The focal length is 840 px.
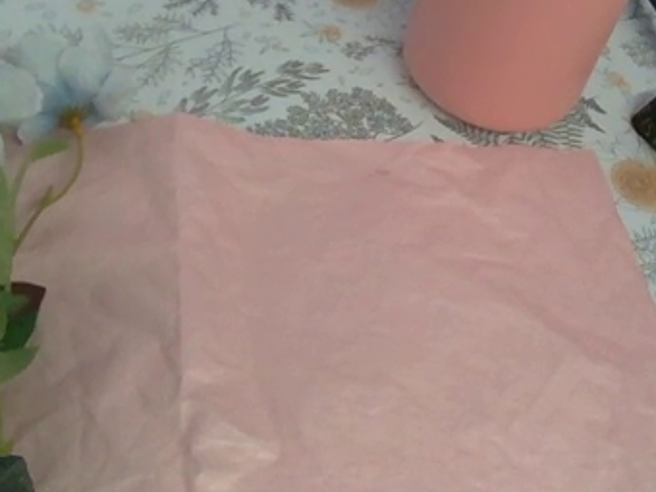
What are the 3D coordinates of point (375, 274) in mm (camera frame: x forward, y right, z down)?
(443, 26, 15)

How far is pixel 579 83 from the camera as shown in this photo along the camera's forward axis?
1.632 ft

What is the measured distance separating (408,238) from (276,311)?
0.089 m

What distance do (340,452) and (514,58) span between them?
0.240 metres

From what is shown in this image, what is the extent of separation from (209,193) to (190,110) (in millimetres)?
70

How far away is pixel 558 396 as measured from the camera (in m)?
0.419

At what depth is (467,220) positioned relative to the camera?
0.477 meters

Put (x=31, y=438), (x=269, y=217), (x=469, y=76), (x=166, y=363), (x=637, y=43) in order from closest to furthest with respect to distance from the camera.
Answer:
(x=31, y=438), (x=166, y=363), (x=269, y=217), (x=469, y=76), (x=637, y=43)

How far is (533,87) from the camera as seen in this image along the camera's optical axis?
485 mm

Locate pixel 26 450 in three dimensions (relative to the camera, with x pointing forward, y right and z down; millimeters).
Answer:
(360, -122, 83)

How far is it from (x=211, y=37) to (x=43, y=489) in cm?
28.8

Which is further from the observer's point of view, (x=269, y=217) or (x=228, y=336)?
(x=269, y=217)

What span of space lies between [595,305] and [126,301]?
249mm

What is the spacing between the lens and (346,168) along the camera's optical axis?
48.3 centimetres

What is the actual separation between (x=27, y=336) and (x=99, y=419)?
5.0cm

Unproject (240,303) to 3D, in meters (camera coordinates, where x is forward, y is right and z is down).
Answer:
(0.418, -0.042, 0.028)

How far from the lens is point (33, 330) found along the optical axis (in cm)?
39.0

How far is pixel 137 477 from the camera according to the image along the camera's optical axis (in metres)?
0.361

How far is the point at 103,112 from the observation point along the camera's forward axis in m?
0.448

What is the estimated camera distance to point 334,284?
0.436 metres

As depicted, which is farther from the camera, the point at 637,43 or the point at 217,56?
the point at 637,43

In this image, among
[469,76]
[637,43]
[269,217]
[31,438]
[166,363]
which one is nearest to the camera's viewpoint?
[31,438]
